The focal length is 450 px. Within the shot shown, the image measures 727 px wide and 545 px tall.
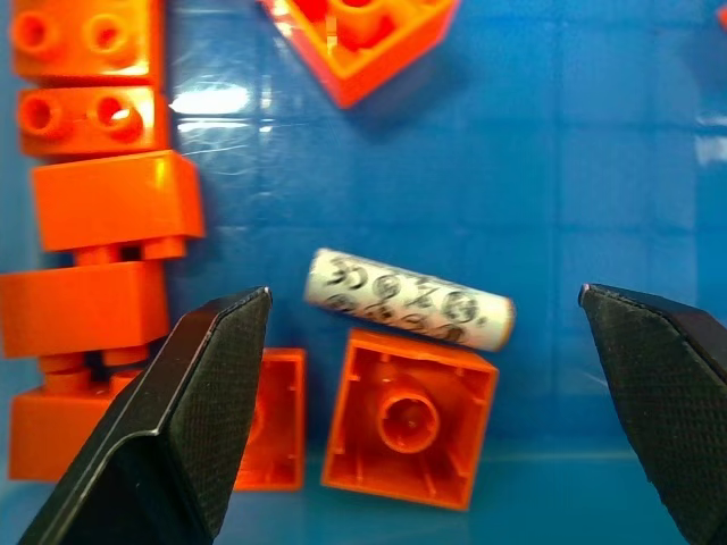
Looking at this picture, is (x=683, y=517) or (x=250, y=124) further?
(x=250, y=124)

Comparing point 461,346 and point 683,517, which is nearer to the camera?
point 683,517

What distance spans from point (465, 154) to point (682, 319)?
0.071 meters

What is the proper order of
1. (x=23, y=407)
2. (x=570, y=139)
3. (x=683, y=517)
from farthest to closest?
1. (x=570, y=139)
2. (x=23, y=407)
3. (x=683, y=517)

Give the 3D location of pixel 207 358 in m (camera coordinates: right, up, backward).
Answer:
(-0.024, -0.014, -0.070)

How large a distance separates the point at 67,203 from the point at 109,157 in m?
0.014

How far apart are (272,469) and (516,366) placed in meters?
0.072

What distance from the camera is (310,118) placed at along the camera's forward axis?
0.406ft

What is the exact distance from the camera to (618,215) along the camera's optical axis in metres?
0.129

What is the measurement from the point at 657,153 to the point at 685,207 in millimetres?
18

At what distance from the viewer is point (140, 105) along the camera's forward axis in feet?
0.347

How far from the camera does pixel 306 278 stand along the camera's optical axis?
123mm

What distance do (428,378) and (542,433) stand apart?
0.041 m

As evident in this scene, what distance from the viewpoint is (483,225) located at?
127 mm

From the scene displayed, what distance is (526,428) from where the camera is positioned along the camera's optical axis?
0.411ft

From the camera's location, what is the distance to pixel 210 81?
0.121m

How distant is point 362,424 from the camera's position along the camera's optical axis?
4.44 inches

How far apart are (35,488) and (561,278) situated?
0.480 feet

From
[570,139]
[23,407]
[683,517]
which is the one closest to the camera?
[683,517]

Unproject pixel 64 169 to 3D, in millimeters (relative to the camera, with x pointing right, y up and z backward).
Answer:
(-66, 23, -100)

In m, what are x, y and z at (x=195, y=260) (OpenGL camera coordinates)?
(-0.044, 0.003, -0.120)

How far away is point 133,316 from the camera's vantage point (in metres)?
0.103
